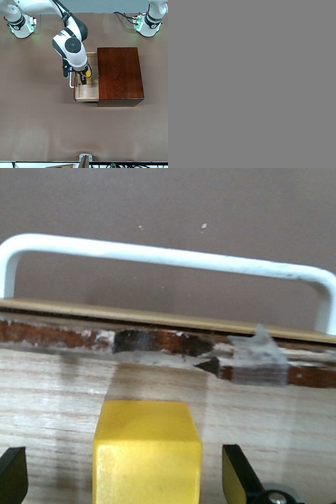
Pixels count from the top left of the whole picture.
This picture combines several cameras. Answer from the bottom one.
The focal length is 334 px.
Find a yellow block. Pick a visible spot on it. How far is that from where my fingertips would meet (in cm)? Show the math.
Where the fingertips would meet: pixel (124, 452), depth ~ 16.4 cm
Yellow block: pixel (146, 478), depth ~ 14.8 cm
Ahead = object depth - fingertip depth = 14.8 - 16.4 = -1.6 cm
Right of the fingertips ~ 1.1 cm
Down from the fingertips ~ 0.6 cm
Straight-line distance = sqrt(ahead**2 + right**2 + down**2) = sqrt((-1.6)**2 + 1.1**2 + 0.6**2) = 2.0 cm
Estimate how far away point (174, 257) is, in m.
0.149
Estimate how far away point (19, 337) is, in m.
0.117
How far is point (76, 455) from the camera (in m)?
0.199
